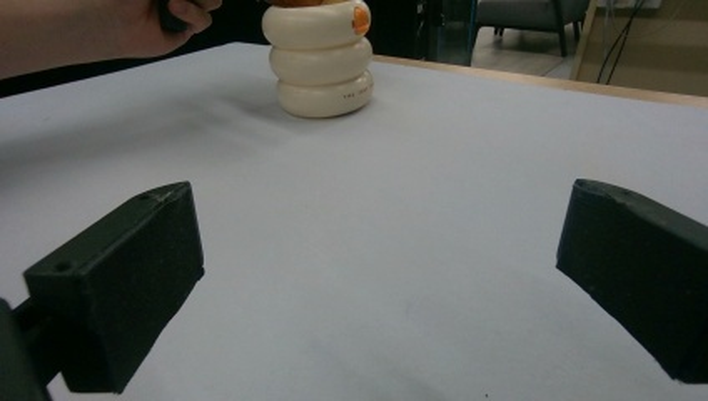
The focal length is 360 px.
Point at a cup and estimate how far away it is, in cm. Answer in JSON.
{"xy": [321, 62], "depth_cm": 32.8}
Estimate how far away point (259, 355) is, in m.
0.15
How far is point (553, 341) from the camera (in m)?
0.15
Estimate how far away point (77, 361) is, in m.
0.06
